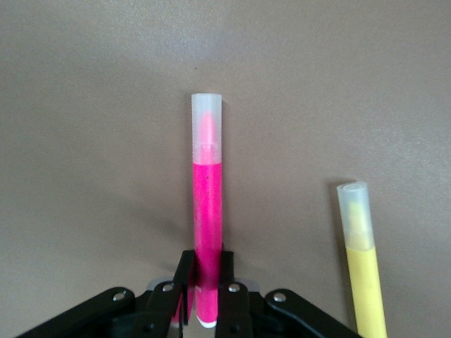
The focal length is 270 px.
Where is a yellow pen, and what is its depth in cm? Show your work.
Position in the image: (363, 268)
Endpoints: (347, 263), (376, 259)
Span in the image = √((376 − 347)² + (263 − 259)²) = 29 px
Real span ≈ 1.6 cm
Distance = focal length × real span / span in the image = 270 × 1.6 / 29 = 14.9 cm
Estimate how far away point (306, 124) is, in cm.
14.7
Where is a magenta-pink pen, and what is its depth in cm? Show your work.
Position in the image: (206, 203)
Endpoints: (193, 210), (222, 210)
Span in the image = 222 − 193 = 29 px
Real span ≈ 1.6 cm
Distance = focal length × real span / span in the image = 270 × 1.6 / 29 = 14.9 cm
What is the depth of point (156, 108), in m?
0.148
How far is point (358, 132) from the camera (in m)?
0.147
